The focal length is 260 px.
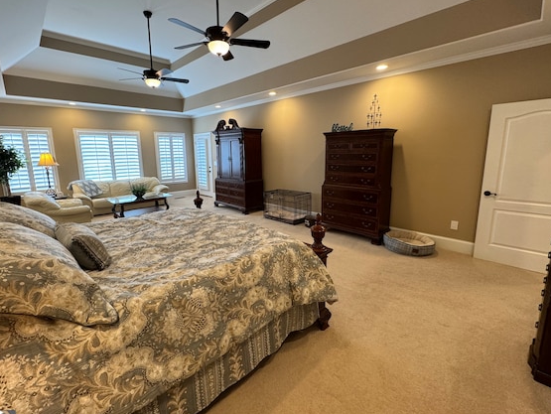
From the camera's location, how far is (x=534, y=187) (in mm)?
3170

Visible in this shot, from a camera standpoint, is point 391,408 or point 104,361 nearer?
point 104,361

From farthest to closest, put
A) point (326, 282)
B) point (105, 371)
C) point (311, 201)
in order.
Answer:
point (311, 201) → point (326, 282) → point (105, 371)

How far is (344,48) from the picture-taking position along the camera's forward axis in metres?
3.86

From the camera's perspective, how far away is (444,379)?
71.9 inches

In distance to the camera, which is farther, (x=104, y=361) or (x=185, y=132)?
(x=185, y=132)

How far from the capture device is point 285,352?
6.54ft

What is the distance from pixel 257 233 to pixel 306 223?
9.75 ft

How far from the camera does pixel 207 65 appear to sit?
553 centimetres

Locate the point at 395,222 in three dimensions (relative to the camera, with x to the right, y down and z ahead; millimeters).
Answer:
(2003, 256, 4440)

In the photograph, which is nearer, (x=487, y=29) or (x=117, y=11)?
(x=487, y=29)

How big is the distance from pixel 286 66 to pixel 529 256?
4.57 meters

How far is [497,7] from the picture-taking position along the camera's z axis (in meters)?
2.68

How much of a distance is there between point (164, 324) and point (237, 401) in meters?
0.78

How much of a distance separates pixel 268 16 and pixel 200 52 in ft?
6.81

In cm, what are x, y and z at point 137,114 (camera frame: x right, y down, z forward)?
(-414, -276, 729)

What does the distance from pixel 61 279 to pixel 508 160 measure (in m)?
4.47

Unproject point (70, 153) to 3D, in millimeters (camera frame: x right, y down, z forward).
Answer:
(-5302, -1390, 6269)

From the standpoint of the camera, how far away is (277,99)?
5.79m

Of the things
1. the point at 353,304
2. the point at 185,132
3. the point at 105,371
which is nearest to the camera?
the point at 105,371

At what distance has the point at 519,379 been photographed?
1834mm

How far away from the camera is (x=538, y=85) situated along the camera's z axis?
9.99 ft

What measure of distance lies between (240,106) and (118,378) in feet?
21.4
